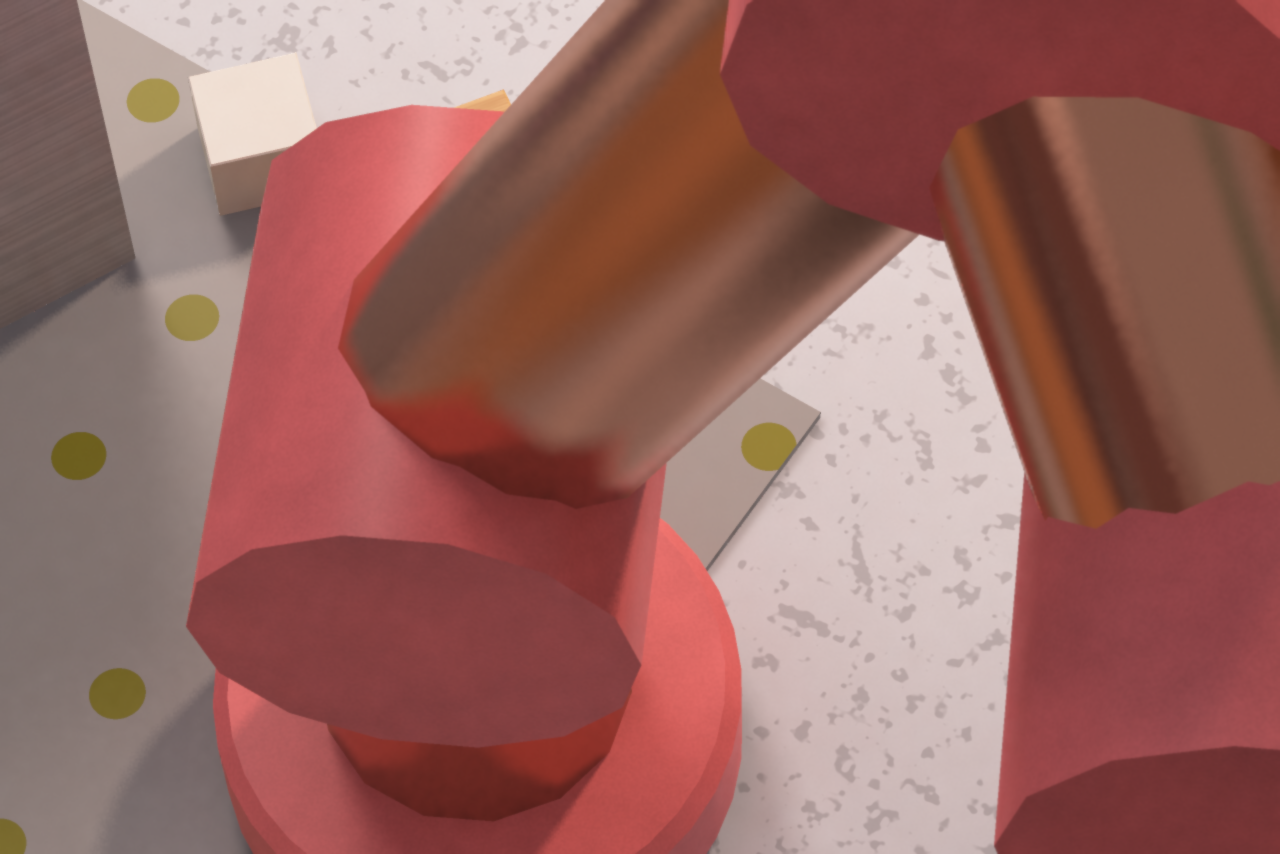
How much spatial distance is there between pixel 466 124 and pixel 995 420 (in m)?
0.25

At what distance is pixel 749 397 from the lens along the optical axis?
122.3cm

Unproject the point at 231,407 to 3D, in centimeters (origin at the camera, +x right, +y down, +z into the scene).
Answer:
(-8.9, -0.4, 101.4)

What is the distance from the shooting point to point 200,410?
4.020 feet

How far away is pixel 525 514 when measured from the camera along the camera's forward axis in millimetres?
977

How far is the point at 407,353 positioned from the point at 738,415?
265mm

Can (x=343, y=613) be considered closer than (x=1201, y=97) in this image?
No

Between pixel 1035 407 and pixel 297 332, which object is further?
pixel 297 332

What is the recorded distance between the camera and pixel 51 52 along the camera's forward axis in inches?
45.46

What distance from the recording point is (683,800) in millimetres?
1128

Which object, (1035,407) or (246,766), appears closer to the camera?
(1035,407)

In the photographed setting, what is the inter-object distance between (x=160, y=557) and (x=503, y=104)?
5.96 inches

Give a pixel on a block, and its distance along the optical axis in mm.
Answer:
(249,125), 1239 mm

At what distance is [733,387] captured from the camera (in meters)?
0.95

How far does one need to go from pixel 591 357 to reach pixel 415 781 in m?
0.21

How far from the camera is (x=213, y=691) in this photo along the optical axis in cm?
118.4

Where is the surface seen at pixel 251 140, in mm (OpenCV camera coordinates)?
(-104, -76, 1237)

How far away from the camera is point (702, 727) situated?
113.7 cm
